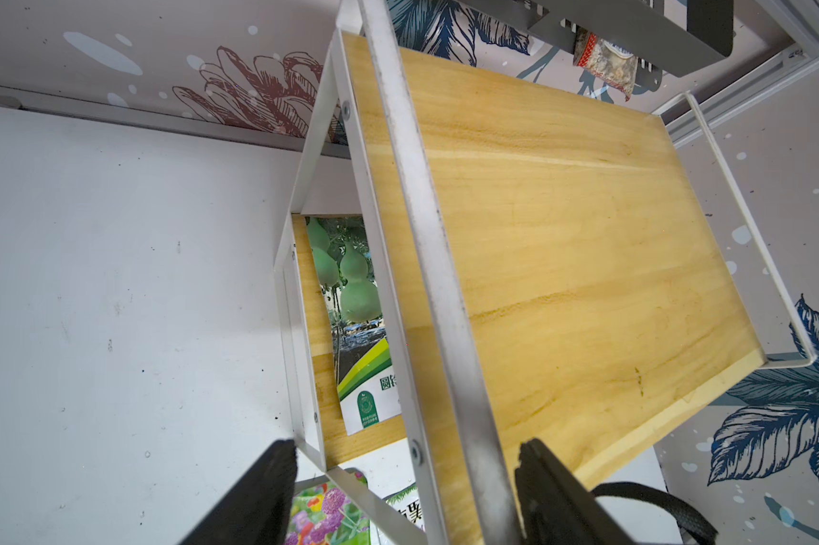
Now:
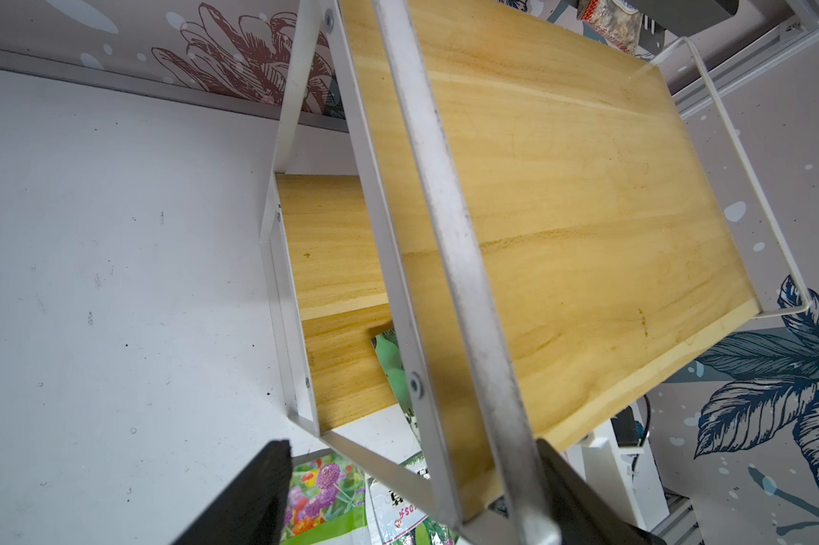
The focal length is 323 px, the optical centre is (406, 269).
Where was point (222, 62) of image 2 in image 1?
[238, 98]
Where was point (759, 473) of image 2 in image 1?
[776, 503]
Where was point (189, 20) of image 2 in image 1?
[208, 61]
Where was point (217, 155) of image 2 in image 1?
[231, 186]
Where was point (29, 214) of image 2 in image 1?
[57, 246]
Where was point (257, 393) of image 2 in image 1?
[265, 418]
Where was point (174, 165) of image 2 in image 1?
[191, 196]
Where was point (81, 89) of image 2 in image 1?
[107, 127]
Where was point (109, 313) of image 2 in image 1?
[127, 340]
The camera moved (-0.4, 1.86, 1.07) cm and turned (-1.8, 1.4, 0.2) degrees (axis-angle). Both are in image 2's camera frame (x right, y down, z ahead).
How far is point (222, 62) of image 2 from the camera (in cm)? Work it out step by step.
In image 1: (238, 98)
Lens distortion: small, but non-square pixels can throw off triangulation
Depth by eye ≈ 42.9 cm
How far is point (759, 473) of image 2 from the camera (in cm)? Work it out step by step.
In image 1: (776, 503)
Lens distortion: small, but non-square pixels can throw off triangulation
Depth by eye ≈ 58.6 cm
